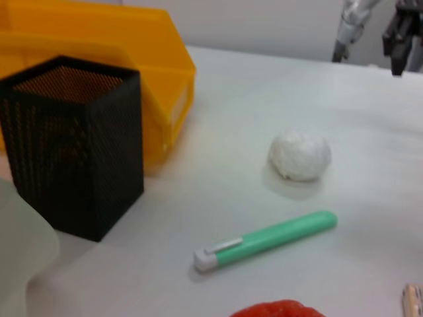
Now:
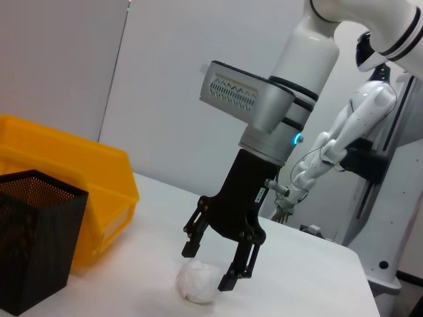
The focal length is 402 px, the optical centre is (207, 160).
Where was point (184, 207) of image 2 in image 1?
[244, 72]
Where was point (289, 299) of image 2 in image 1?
[407, 154]
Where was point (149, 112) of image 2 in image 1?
out of view
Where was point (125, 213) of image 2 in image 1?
[186, 92]
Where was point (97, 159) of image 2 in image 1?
[133, 30]
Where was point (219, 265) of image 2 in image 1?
[309, 131]
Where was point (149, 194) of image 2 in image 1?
[200, 66]
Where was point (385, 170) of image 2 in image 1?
out of view
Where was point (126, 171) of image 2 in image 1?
[173, 38]
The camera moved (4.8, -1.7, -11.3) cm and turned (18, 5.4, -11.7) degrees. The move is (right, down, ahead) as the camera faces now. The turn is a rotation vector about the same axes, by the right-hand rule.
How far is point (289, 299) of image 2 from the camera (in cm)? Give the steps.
In image 1: (407, 154)
Lens distortion: small
With the camera's turn undone = (407, 154) rotated by (-18, -5.4, 11.7) degrees = (356, 319)
Disparity in x = 356 - 289 = 67 px
Pixels from centre = 356 - 207 = 149 px
Depth = (focal length · move right - pixels from centre · move ahead) / disparity = (402 · 4.8 - 149 · (-11.3)) / 67 = (1929.6 - (-1683.7)) / 67 = 3613.3 / 67 = 53.9 cm
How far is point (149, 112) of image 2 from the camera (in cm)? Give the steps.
In image 1: out of view, so can't triangulate
Depth ≈ 90.3 cm
